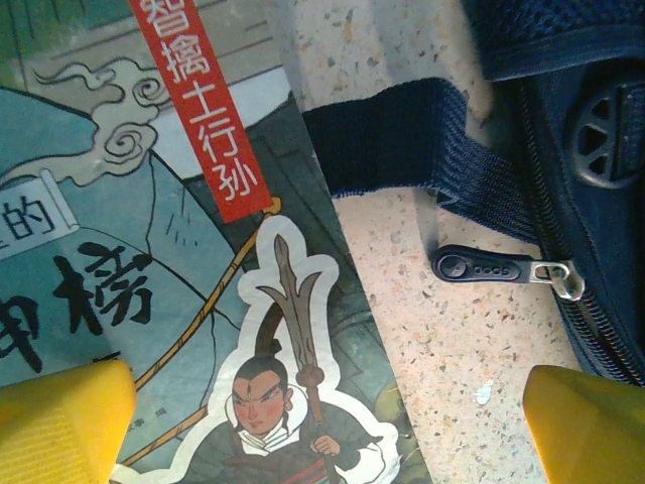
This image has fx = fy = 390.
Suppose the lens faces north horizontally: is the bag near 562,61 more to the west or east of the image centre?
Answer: East
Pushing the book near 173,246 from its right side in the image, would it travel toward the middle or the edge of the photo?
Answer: The edge
